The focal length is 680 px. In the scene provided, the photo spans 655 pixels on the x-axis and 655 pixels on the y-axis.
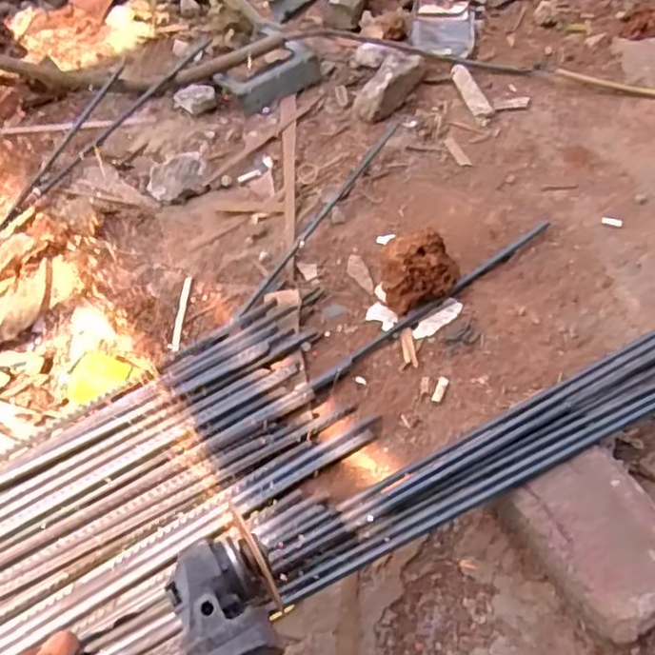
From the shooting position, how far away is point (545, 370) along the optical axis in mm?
679

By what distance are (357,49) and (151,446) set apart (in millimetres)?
603

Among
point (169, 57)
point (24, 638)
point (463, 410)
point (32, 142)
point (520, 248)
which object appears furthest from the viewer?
point (169, 57)

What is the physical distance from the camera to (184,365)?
0.65 m

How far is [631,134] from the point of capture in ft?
2.76

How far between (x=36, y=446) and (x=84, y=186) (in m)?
0.32

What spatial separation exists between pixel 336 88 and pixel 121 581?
65.1 centimetres

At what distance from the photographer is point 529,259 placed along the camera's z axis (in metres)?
0.75

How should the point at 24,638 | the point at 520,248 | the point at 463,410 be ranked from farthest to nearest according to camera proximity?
the point at 520,248
the point at 463,410
the point at 24,638

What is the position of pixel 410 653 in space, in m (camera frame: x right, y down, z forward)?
(0.067, 0.263, 0.548)

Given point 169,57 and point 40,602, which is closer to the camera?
point 40,602

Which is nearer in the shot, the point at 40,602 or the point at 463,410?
the point at 40,602

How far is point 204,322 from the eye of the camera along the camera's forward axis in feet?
2.35

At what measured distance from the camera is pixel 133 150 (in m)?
0.84

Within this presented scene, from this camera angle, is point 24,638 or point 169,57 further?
point 169,57

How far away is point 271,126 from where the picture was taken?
86.1cm

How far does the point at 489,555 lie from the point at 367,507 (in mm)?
135

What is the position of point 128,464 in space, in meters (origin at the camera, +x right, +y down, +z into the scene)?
(-0.178, 0.122, 0.605)

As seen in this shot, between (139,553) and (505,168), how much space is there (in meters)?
0.59

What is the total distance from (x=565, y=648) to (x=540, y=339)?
289mm

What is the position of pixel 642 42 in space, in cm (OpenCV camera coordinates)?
(43.8, -39.7, 94.5)

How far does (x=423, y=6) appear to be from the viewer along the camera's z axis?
95.4 cm

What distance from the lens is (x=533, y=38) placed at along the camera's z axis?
94.9cm
